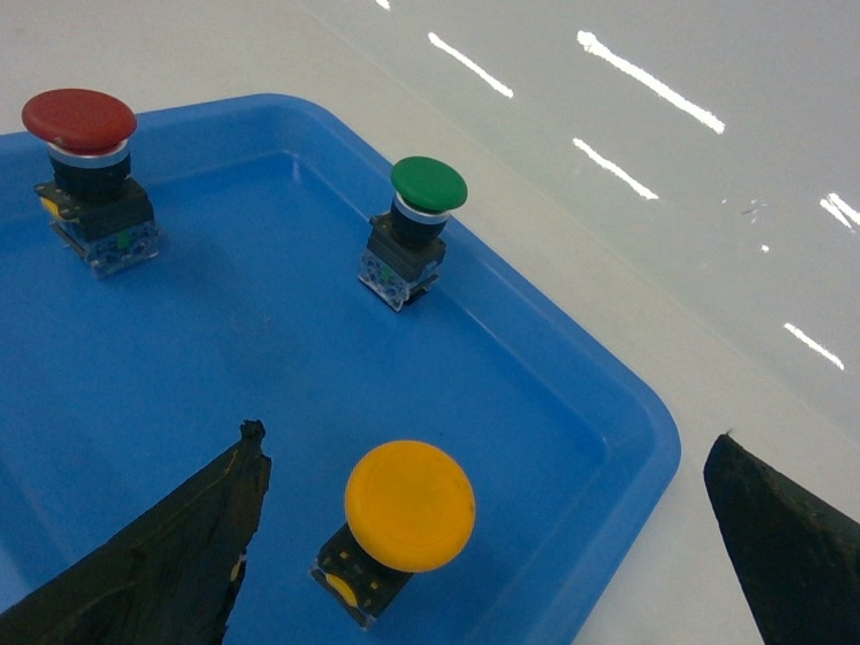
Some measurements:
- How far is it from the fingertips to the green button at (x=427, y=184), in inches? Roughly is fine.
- 7 in.
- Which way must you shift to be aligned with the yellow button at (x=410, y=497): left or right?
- Left.
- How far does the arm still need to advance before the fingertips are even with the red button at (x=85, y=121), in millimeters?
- 144 mm.
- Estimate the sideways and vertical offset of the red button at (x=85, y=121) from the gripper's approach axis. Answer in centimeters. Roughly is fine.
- 15 cm left, then 4 cm up.
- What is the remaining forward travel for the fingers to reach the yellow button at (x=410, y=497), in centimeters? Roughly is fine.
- 3 cm.
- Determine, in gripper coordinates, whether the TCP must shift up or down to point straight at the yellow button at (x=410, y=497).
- Down.
